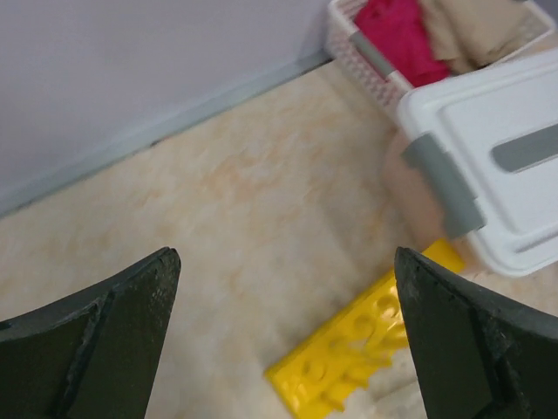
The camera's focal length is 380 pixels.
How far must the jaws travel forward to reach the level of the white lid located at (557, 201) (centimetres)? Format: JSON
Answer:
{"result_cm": 16.0}
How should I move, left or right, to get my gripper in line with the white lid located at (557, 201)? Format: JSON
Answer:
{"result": "right"}
